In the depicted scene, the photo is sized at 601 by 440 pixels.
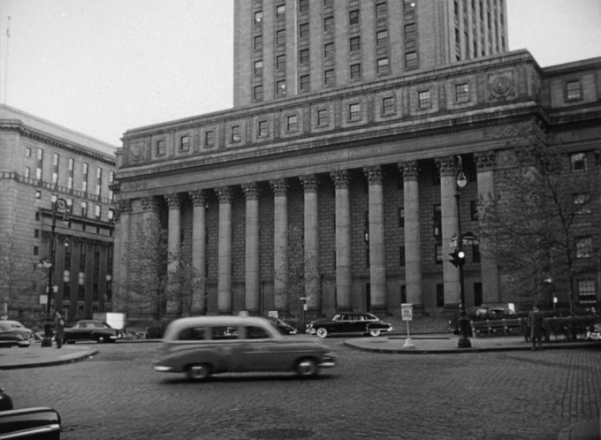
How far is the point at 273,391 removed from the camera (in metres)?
16.2

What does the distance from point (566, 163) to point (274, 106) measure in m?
28.3

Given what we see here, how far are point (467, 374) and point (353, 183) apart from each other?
157 feet

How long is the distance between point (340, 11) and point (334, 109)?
18.7 m

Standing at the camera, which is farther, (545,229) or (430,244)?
(430,244)

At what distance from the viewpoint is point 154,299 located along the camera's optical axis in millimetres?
65812

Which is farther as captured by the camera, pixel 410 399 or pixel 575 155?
pixel 575 155

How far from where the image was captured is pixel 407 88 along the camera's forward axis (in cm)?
6094

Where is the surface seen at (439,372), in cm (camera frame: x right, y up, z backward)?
(411, -450, -1991)

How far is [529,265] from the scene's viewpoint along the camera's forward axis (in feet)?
133

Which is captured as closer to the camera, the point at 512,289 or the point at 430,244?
the point at 512,289

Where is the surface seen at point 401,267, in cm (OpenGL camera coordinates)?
(945, -442, -6300)

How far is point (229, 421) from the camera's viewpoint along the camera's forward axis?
38.6 feet

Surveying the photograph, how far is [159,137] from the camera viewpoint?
75812mm

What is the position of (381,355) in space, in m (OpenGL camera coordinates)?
(3.30, -5.54, -27.55)

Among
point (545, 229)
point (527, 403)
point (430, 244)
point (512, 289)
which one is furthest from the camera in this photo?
point (430, 244)

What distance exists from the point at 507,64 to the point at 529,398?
157 feet

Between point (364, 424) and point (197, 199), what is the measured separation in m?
61.9

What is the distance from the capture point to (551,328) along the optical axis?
32.7 meters

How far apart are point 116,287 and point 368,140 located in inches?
1255

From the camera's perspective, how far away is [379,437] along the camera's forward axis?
396 inches

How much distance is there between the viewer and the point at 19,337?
42.1 meters

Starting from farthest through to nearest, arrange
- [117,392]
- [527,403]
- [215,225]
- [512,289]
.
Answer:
[215,225], [512,289], [117,392], [527,403]
